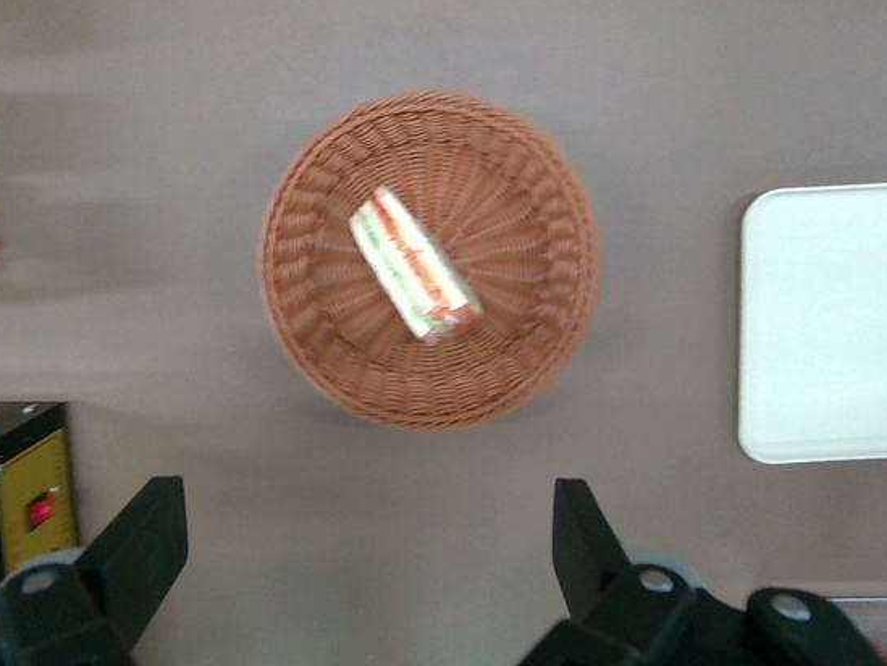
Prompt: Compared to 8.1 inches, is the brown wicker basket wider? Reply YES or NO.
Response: YES.

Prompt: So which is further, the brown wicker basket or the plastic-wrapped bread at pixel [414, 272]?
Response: brown wicker basket

